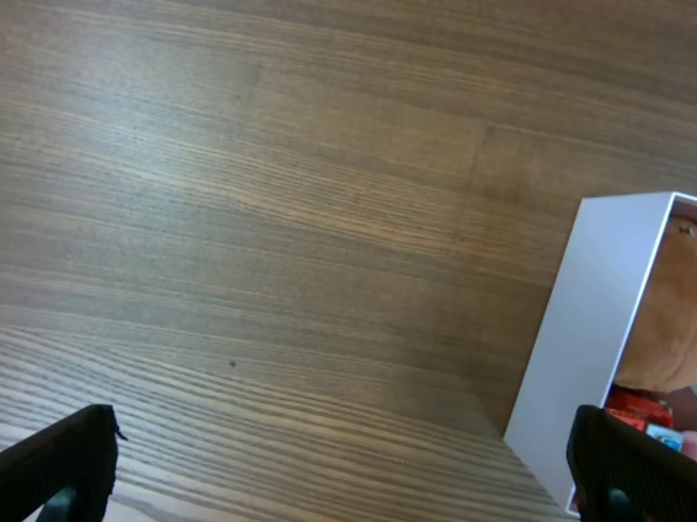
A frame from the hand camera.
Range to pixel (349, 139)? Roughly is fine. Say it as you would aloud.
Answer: thirteen inches
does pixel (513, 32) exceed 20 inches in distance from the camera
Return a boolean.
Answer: false
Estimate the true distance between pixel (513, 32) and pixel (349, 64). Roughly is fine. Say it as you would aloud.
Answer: five inches
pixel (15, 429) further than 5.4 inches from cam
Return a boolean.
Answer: true
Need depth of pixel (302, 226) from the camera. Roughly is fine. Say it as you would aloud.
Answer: thirteen inches
